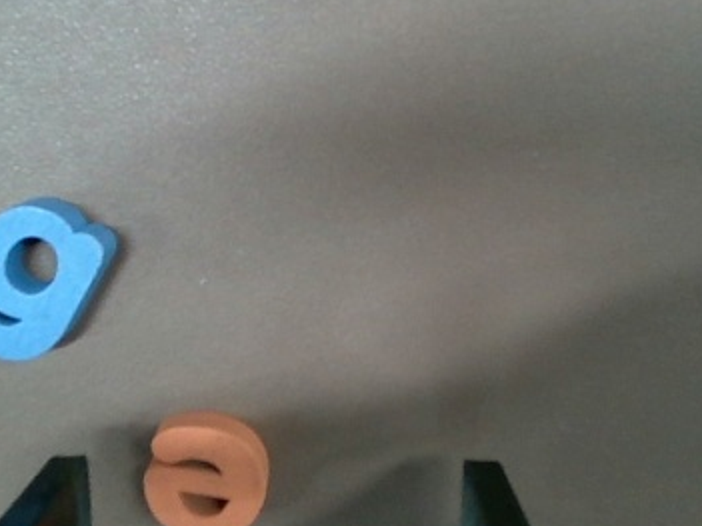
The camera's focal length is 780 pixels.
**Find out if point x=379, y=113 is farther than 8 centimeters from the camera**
Yes.

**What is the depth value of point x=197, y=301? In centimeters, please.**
Somewhere near 16.1 centimeters.

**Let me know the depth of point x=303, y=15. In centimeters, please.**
Roughly 14.8 centimeters from the viewpoint.

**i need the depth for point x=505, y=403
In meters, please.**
Around 0.166 meters.

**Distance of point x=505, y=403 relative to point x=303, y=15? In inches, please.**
Roughly 3.5 inches.

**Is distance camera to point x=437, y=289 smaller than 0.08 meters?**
No.

